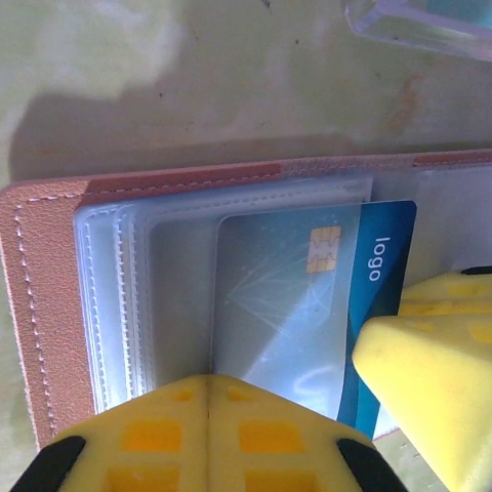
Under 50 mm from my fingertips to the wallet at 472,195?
nope
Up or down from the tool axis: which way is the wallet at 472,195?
up
